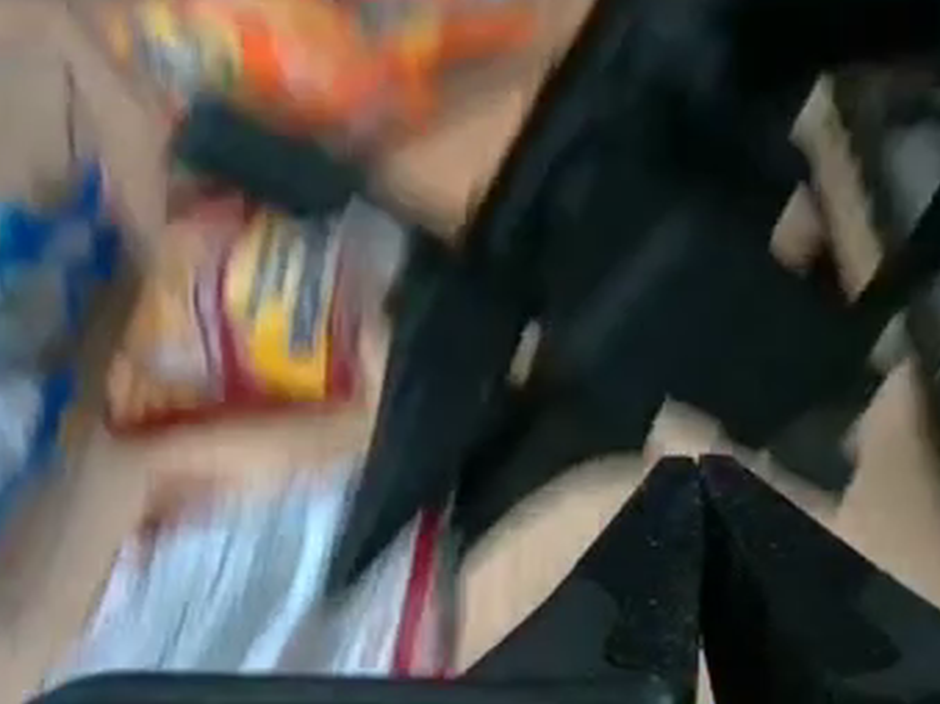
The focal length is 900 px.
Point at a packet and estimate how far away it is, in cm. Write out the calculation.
Location: (239, 347)
Endpoints: (131, 320), (351, 288)
Size in pixels = √((351 - 131)² + (320 - 288)²) = 222 px
Real size ≈ 10.1 cm
Depth = focal length × real size / size in pixels = 900 × 10.1 / 222 = 40.9 cm
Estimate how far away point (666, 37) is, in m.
0.20
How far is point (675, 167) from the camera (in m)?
0.20
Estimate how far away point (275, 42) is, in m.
0.48
